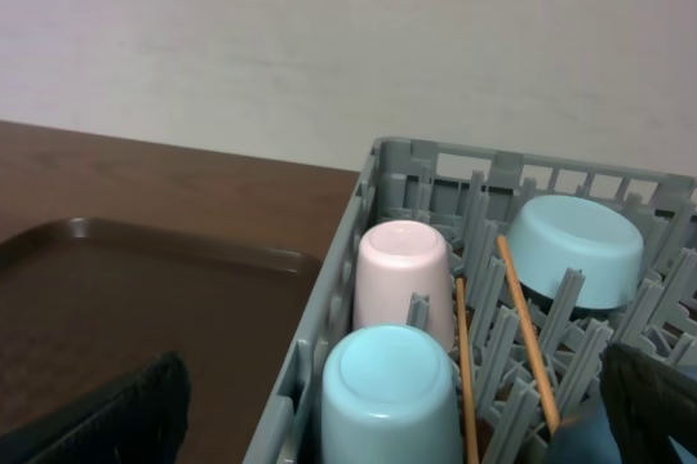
**my fingertips and the dark brown serving tray @ x=103, y=291: how far apart? Answer in centimetres.**
34.5 cm

